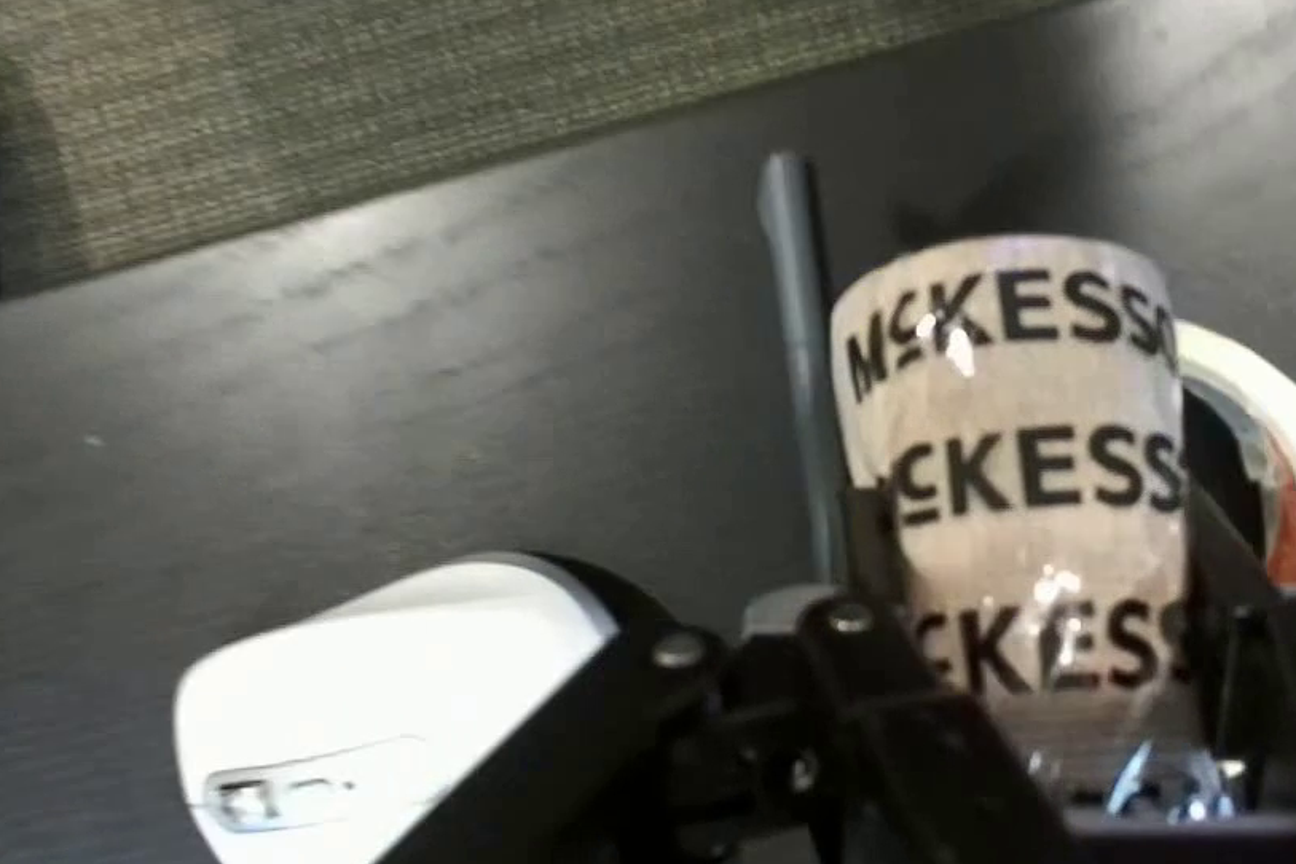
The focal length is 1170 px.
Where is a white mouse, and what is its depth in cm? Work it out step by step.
Location: (377, 726)
Edge pixels: (204, 838), (500, 561)
Size in the image = √((500 - 204)² + (838 - 561)²) = 405 px
True size ≈ 7.5 cm
Depth = focal length × true size / size in the image = 1170 × 7.5 / 405 = 21.7 cm
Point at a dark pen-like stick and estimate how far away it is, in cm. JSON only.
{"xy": [797, 295], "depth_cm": 24.2}
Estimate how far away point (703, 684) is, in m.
0.115
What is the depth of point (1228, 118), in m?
0.238
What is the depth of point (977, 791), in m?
0.092
